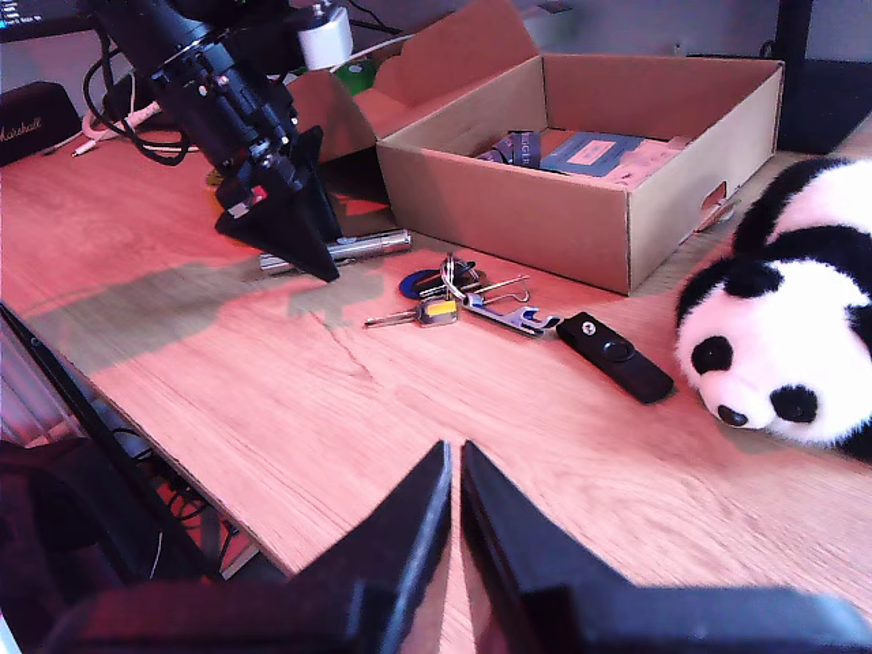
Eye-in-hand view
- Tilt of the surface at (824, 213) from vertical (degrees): 62
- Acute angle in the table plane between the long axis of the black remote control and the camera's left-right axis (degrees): 61
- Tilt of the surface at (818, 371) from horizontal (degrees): 65
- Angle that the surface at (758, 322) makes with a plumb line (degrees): 44
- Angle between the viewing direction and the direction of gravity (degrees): 53
